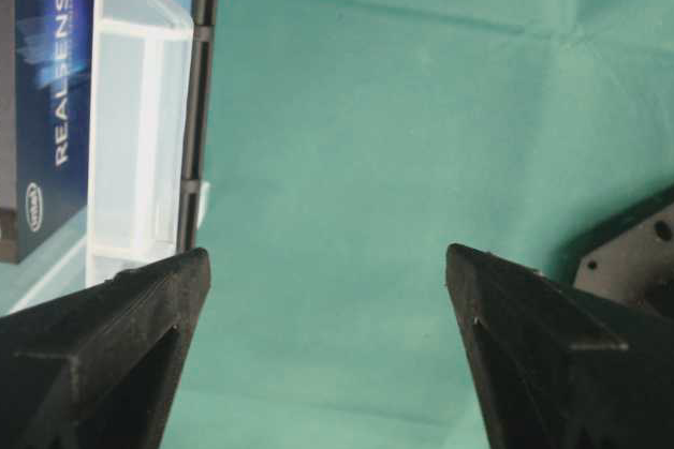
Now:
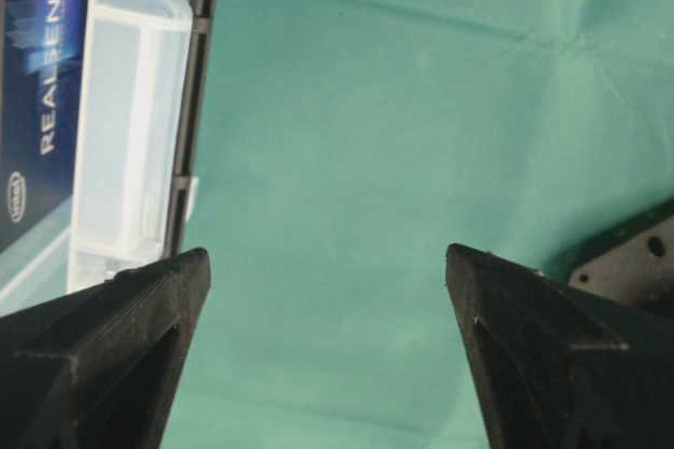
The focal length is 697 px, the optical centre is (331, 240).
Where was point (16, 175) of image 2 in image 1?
[33, 185]
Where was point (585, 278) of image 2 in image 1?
[594, 265]
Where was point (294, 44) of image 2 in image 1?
[296, 47]
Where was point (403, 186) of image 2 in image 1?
[409, 183]
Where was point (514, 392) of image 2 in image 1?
on the gripper
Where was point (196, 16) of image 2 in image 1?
[198, 25]
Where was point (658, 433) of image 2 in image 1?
on the gripper
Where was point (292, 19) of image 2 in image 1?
[293, 23]
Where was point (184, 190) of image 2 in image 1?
[194, 194]
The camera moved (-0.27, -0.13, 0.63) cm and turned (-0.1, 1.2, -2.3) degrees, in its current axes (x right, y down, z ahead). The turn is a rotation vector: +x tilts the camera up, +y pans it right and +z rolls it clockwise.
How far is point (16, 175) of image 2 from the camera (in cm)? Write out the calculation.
Same point in image 1: (33, 185)
Lens distortion: small
Corrected for the turn = (33, 185) rotated by (0.1, -1.2, 2.3) degrees = (18, 171)
Parallax in y = 171 - 175 = -4 px, too small to triangulate
Depth by eye ≈ 26.6 cm
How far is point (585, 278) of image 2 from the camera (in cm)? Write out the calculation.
Same point in image 1: (594, 265)
Lens distortion: small
Corrected for the turn = (594, 265) rotated by (0.1, -1.2, 2.3) degrees = (576, 274)
Parallax in x = 576 - 585 = -9 px, too small to triangulate
Depth by eye ≈ 35.6 cm
